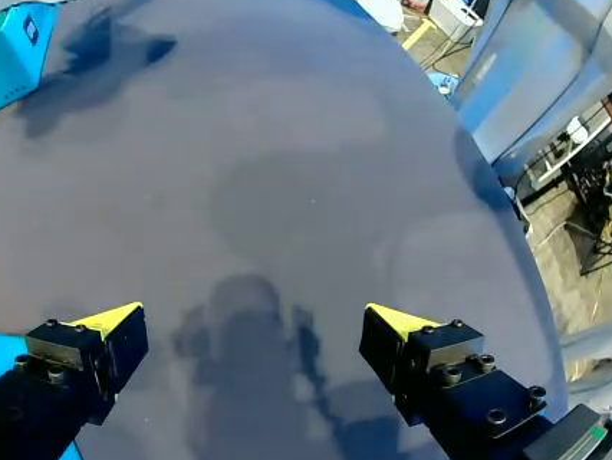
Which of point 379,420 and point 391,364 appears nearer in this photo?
point 391,364

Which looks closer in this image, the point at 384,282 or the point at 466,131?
the point at 384,282

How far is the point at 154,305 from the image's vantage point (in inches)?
10.61

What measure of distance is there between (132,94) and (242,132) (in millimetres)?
177

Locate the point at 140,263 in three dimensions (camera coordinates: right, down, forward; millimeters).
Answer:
(-169, 39, 279)

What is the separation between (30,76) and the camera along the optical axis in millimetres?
292

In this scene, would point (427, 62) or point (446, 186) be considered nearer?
point (446, 186)

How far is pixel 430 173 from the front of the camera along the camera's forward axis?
14.82 inches

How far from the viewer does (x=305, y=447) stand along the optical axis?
25.1 centimetres

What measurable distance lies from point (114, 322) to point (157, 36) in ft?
1.64

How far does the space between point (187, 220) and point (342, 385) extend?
236 millimetres

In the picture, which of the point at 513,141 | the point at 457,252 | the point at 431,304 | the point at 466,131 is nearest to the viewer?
the point at 431,304

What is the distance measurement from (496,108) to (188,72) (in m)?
0.69

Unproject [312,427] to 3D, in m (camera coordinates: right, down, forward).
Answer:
(0.015, 0.199, 0.259)

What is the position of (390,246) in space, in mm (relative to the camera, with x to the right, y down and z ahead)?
(95, 20, 333)

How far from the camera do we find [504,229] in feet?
1.22

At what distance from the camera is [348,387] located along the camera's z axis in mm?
278

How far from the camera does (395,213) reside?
34.7 cm

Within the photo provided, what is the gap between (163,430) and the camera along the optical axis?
231 mm

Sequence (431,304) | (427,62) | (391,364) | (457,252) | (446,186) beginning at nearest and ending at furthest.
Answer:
(391,364) < (431,304) < (457,252) < (446,186) < (427,62)

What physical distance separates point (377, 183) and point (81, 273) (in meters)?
0.36

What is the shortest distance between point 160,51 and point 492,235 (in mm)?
564

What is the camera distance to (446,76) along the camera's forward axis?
1050 millimetres
